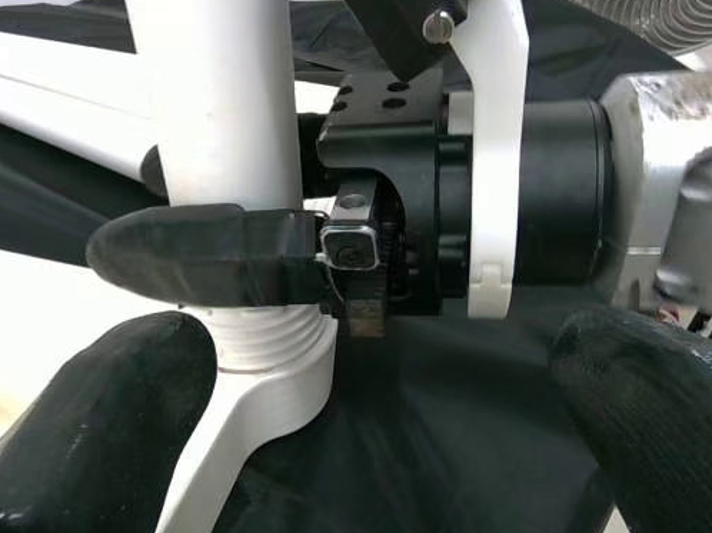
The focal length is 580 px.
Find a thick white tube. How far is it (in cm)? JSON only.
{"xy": [102, 135], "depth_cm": 30.3}
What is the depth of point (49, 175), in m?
0.338
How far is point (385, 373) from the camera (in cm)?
23.2
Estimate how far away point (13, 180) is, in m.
0.335
